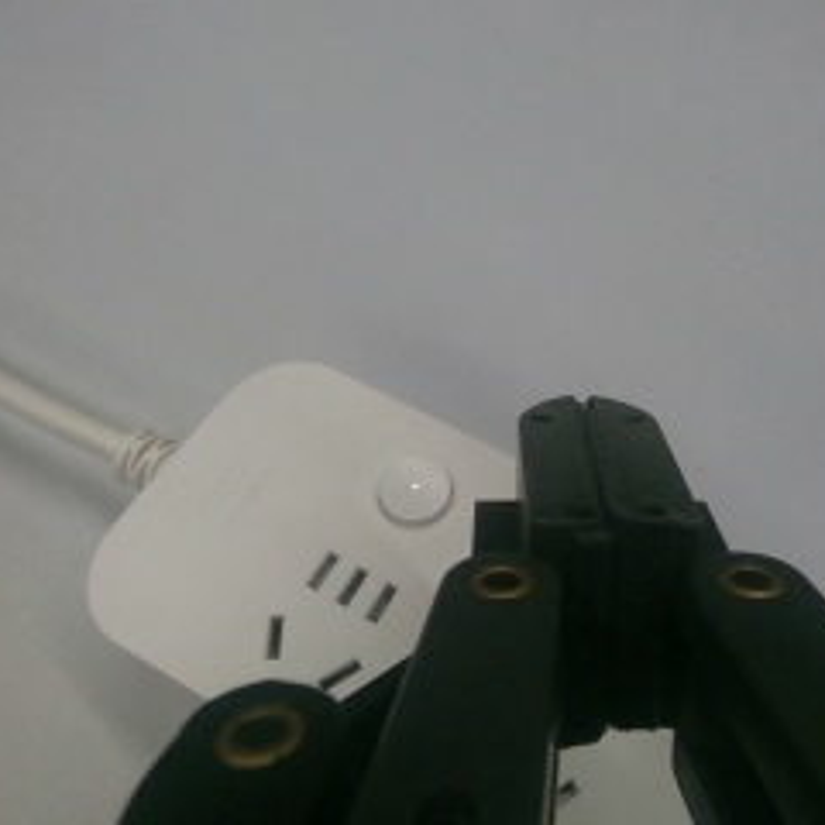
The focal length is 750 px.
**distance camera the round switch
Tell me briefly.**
Roughly 145 millimetres from the viewpoint.

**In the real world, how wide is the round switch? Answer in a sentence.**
I'd put it at 14 millimetres.

